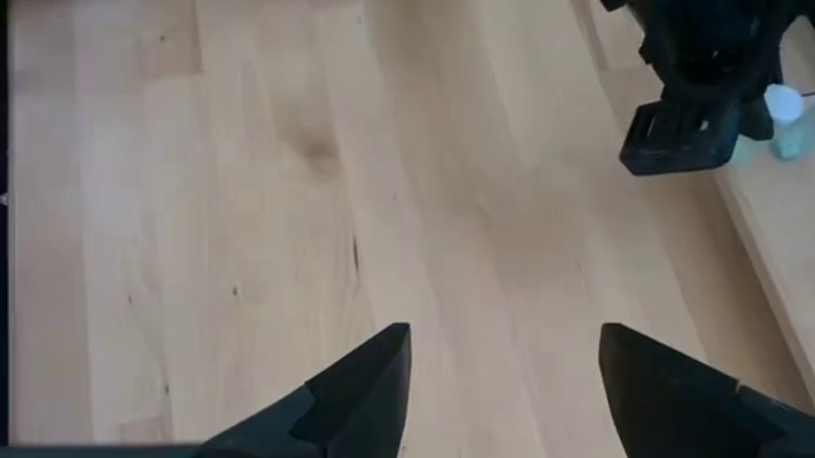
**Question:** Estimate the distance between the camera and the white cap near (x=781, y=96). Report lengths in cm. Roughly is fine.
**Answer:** 30 cm

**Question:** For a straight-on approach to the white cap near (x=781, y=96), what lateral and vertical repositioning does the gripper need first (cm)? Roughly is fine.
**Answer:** right 19 cm, up 5 cm

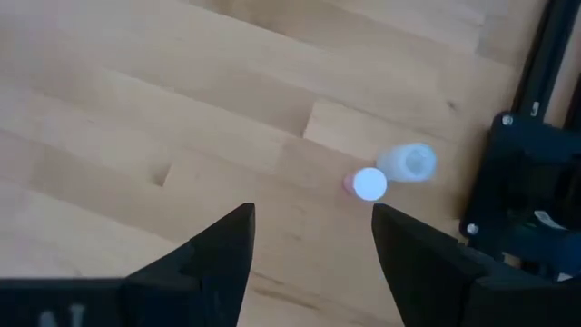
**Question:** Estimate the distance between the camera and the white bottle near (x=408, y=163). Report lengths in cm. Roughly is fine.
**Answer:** 23 cm

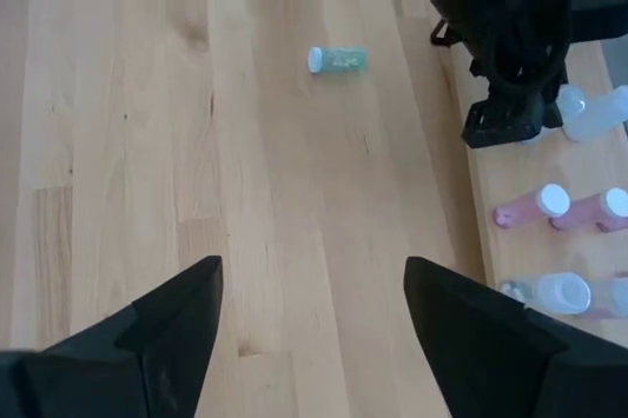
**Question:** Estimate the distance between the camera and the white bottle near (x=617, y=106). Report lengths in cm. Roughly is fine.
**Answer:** 37 cm

